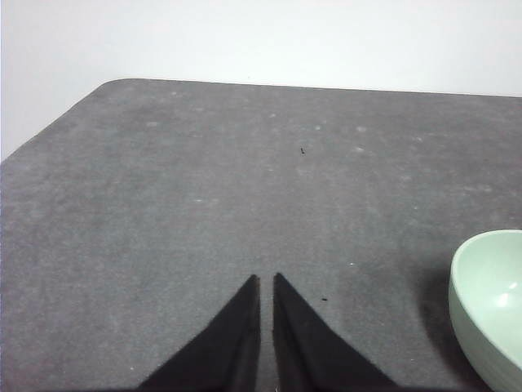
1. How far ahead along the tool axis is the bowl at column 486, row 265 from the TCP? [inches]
4.6
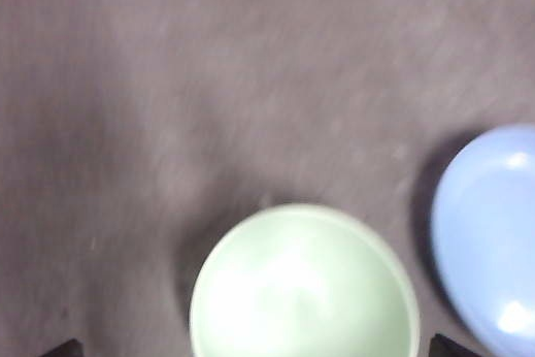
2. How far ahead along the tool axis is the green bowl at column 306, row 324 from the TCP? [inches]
6.9
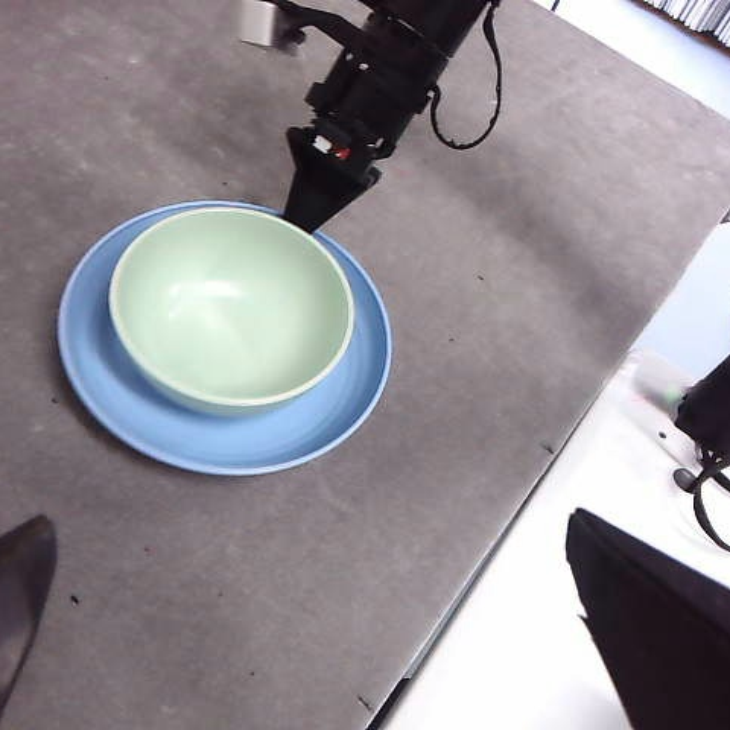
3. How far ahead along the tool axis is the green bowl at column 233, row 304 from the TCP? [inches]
14.0
